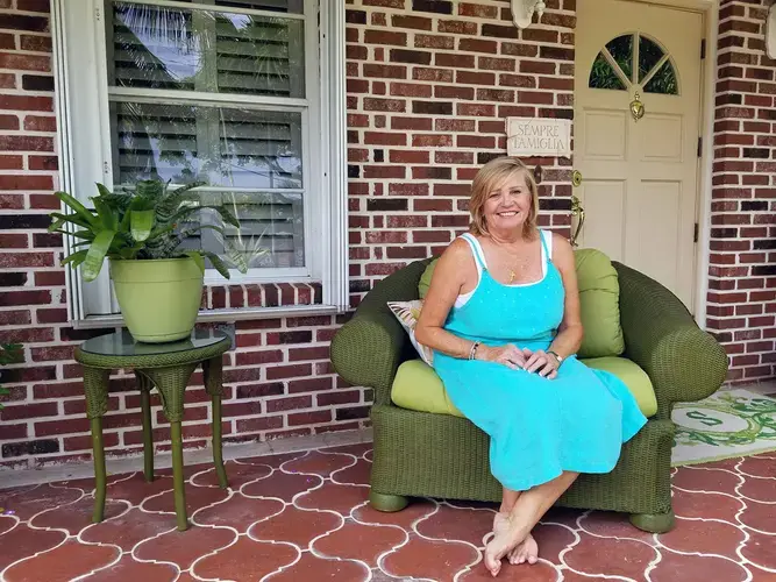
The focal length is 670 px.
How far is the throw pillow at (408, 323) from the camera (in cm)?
230.7
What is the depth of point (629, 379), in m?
2.055
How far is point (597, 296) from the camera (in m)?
2.381
